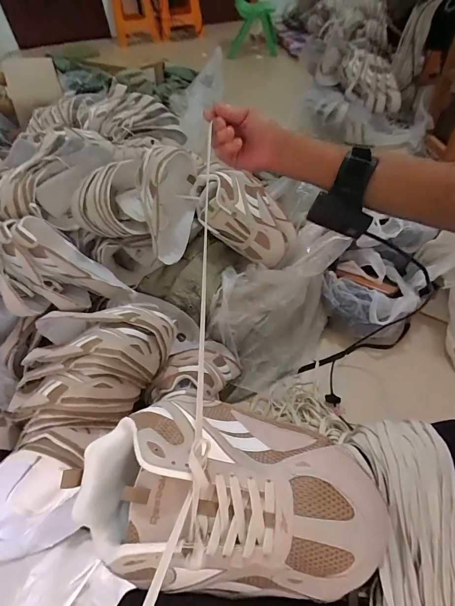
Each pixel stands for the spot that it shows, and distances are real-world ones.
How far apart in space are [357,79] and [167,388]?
1.714m

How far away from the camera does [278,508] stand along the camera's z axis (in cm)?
27.8

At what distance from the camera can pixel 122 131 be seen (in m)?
1.087

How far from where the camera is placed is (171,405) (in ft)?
1.158

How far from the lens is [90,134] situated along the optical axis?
1046 millimetres

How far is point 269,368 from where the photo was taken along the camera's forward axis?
0.801m

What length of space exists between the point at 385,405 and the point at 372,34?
2502mm

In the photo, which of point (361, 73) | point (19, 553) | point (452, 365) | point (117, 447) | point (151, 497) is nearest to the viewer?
point (151, 497)

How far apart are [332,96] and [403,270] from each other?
1.072 meters

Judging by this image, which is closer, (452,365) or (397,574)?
(397,574)

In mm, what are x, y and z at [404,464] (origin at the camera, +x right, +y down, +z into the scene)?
(173, 158, 331)

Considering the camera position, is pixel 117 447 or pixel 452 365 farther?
pixel 452 365

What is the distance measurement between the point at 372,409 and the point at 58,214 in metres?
0.917

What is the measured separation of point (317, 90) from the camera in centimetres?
166.8

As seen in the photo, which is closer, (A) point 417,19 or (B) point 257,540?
(B) point 257,540

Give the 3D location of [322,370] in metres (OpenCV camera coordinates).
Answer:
(0.234, 0.166, 0.836)

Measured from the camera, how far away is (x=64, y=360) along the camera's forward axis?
59.2 cm

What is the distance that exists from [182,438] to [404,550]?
0.701ft

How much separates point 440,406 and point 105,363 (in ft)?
2.493

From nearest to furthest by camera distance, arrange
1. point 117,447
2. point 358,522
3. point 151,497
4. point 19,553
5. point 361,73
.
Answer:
point 358,522
point 151,497
point 117,447
point 19,553
point 361,73

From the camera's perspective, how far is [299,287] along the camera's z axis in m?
0.806

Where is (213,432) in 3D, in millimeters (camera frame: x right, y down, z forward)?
(-13, 123, 322)

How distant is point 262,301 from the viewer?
32.37 inches
